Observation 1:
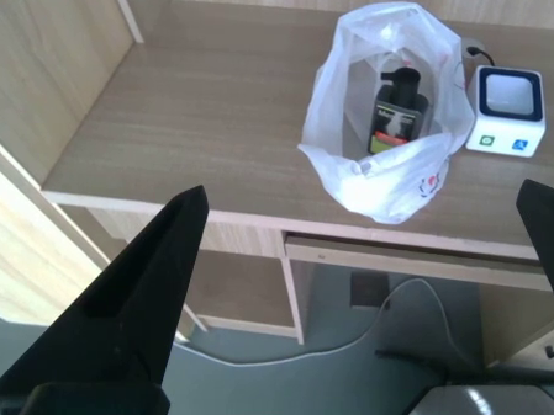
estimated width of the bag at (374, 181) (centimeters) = 20.7
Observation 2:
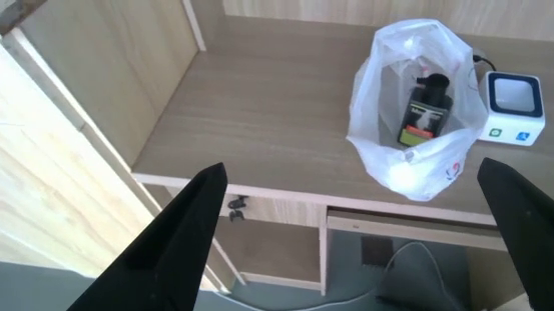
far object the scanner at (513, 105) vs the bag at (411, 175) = scanner
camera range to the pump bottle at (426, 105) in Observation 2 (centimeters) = 48.8
